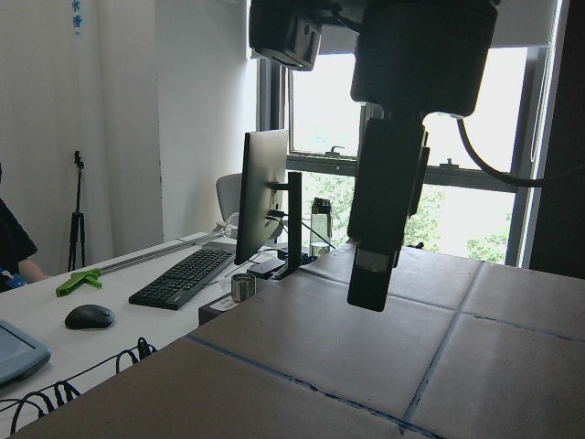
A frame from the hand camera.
sensor-to-spot at <564, 287> distance: 1.069 m
sensor-to-spot at <314, 389> distance: 0.627 m
sensor-to-spot at <422, 380> distance: 0.659 m
sensor-to-spot at <338, 413> distance: 0.578 m
sensor-to-spot at <158, 369> distance: 0.656 m
sensor-to-spot at <488, 351> distance: 0.752 m
est. distance the spot at <422, 380> to the spot at <488, 351>: 0.174 m
distance between the spot at <314, 389> and the spot at <564, 287>: 0.793 m
